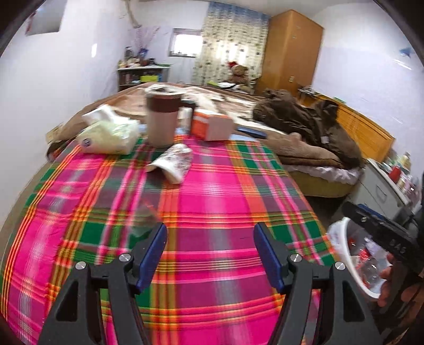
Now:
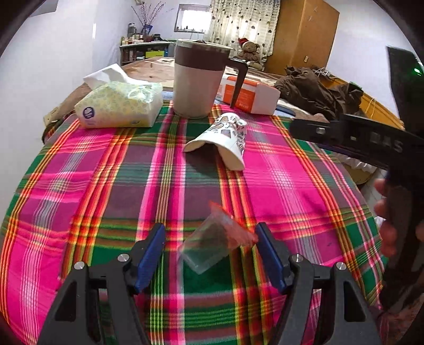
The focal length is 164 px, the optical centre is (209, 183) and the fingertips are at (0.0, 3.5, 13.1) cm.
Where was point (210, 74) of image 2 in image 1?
[168, 115]
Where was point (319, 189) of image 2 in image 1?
[248, 197]
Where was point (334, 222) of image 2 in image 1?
[256, 222]
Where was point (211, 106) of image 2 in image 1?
[174, 137]
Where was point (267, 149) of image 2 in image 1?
[209, 169]
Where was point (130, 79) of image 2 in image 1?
[116, 117]
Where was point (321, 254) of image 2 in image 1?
[234, 244]
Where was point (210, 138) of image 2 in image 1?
[158, 163]
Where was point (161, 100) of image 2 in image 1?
[137, 135]
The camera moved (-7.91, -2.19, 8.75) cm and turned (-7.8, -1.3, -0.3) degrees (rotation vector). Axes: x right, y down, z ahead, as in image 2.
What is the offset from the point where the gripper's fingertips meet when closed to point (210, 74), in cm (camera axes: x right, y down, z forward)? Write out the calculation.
Same point in image 1: (168, 115)
Lens distortion: too large to triangulate
Depth by eye ≈ 20.1 cm
Right of the camera ≈ 0.1 cm
Down from the camera ≈ -16.0 cm
Offset = (right, down, depth) − fingertips = (0.1, -16.0, 20.1) − (0.0, 3.5, 13.1) = (0.1, -19.5, 7.0) cm
Between the fingers? no
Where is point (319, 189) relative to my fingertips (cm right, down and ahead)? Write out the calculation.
Same point in image 1: (248, 197)
Lens distortion: too large to triangulate
Depth by eye ≈ 19.1 cm
Right of the camera ≈ 15.4 cm
Down from the camera ≈ 0.8 cm
Offset = (right, down, depth) − fingertips = (15.4, 0.8, 19.1) − (0.0, 3.5, 13.1) = (15.4, -2.7, 6.0) cm
Between the fingers? no
